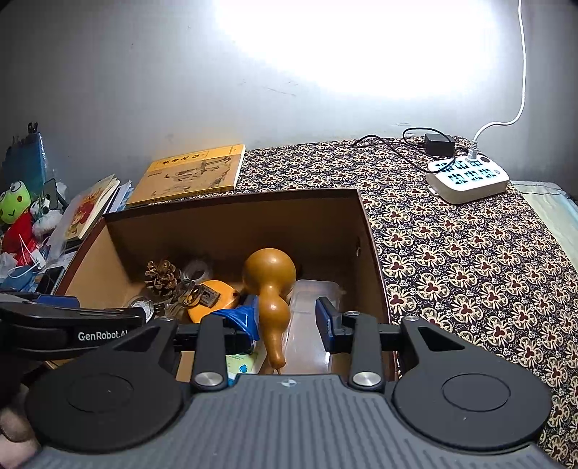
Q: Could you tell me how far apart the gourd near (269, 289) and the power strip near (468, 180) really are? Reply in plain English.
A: Looks like 37.3 cm.
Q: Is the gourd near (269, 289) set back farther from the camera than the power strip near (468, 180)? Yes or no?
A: No.
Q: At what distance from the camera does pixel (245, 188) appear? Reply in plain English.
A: Maybe 48.4 cm.
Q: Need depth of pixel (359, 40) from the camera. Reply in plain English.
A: Around 44.1 cm.
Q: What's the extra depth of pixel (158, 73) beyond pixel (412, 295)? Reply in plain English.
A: Looks like 18.4 cm.
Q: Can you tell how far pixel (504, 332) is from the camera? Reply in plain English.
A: It's about 22.2 cm away.
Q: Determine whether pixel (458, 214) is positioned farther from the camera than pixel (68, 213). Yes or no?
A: No.
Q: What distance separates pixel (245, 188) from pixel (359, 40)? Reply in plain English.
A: About 39.7 cm.
